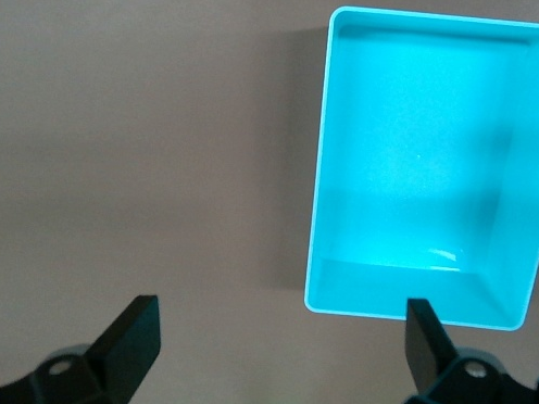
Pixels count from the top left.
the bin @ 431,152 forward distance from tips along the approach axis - 0.310 m.
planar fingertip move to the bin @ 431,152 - Right 0.145 m / up 0.025 m.
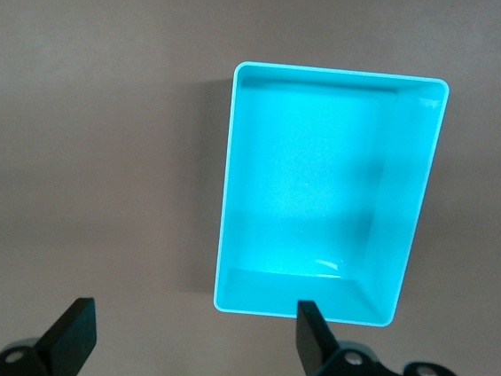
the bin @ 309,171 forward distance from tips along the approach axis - 0.296 m.
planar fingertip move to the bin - Right 0.129 m / up 0.040 m.
